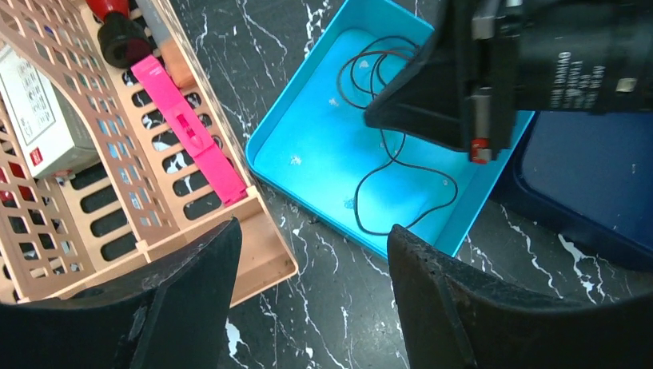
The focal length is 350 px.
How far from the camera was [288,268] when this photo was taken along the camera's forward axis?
0.296 metres

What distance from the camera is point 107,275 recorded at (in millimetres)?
219

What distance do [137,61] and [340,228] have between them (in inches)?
9.49

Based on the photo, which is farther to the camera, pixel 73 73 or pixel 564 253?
pixel 564 253

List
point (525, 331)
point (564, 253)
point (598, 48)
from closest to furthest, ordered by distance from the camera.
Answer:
point (525, 331) < point (598, 48) < point (564, 253)

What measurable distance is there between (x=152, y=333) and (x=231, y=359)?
0.259m

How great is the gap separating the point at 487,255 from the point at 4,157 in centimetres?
41.2

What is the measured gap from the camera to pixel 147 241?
227 mm

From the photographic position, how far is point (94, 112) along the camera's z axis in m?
0.248

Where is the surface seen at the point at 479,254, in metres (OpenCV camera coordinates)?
(0.143, 0.065, 0.324)

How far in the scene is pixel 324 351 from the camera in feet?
0.990

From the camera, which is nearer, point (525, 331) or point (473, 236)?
point (525, 331)

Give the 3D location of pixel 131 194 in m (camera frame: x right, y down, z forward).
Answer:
(-0.142, 0.007, 0.246)

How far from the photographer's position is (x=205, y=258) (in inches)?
4.09

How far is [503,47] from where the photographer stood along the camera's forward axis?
0.147 meters

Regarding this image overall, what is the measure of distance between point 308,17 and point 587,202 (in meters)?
0.328

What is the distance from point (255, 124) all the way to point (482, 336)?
0.961 ft

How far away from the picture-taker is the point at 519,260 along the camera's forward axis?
32.6 cm

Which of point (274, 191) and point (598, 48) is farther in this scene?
point (274, 191)

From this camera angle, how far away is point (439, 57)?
18.1cm

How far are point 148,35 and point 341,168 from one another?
22.4 centimetres

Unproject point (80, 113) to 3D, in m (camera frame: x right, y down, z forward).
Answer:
(-0.165, -0.048, 0.225)

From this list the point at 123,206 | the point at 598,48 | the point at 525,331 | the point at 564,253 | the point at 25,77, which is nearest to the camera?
the point at 525,331
